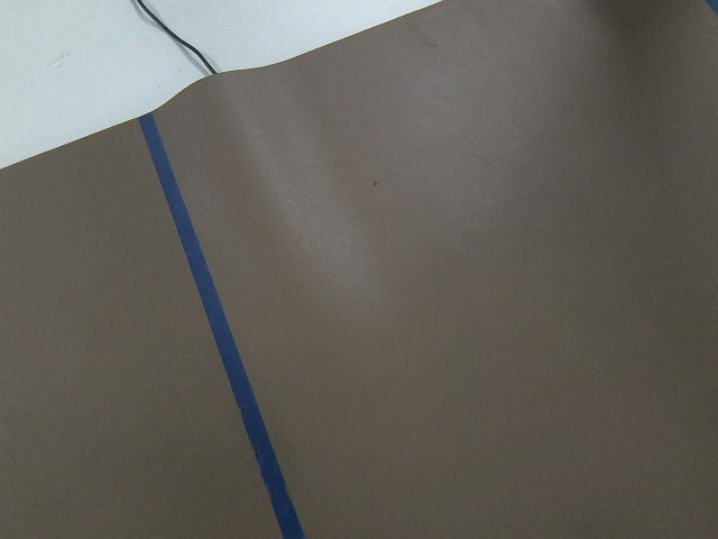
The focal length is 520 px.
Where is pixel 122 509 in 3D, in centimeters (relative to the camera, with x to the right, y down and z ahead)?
(-12.3, 12.3, 27.0)

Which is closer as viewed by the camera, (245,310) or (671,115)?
(245,310)

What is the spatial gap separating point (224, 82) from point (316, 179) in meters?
0.102

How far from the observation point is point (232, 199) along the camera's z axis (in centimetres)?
33.1

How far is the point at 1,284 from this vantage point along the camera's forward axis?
31.8cm

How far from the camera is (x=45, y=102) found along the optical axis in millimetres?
493

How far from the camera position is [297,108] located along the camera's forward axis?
0.353m

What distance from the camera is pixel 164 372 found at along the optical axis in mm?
294

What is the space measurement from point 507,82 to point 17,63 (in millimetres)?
474

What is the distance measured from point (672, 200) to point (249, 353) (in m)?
0.268

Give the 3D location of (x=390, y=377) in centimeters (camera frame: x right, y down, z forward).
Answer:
(1.7, 5.8, 28.7)

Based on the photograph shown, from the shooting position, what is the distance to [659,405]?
27.4cm

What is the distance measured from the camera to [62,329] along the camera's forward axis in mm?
306

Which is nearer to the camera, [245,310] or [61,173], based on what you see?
[245,310]

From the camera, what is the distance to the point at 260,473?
273 mm

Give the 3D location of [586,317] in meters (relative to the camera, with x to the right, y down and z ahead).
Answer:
(0.127, 0.025, 0.293)

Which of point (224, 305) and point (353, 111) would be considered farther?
point (353, 111)

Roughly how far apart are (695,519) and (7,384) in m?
0.372

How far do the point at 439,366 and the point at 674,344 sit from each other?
0.423ft

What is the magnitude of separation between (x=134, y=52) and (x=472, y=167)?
1.234 feet

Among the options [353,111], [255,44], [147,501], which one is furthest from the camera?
[255,44]

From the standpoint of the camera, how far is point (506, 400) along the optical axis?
10.98 inches

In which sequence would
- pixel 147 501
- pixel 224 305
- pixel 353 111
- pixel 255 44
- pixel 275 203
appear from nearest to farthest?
pixel 147 501, pixel 224 305, pixel 275 203, pixel 353 111, pixel 255 44
